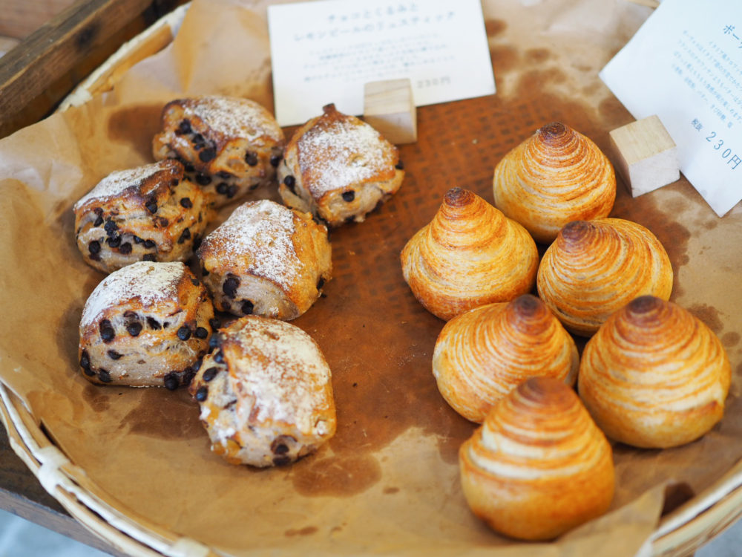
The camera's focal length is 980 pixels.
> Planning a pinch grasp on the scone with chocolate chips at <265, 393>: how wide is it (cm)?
It's about 6.8 cm across.
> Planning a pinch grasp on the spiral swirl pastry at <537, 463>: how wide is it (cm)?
It's about 7.1 cm across.
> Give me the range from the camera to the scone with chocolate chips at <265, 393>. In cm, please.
Looks like 48.9 cm.
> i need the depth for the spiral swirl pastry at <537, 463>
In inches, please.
The spiral swirl pastry at <537, 463> sits about 16.7 in away.
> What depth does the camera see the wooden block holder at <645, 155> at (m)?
It's roughly 0.584 m from the lens.
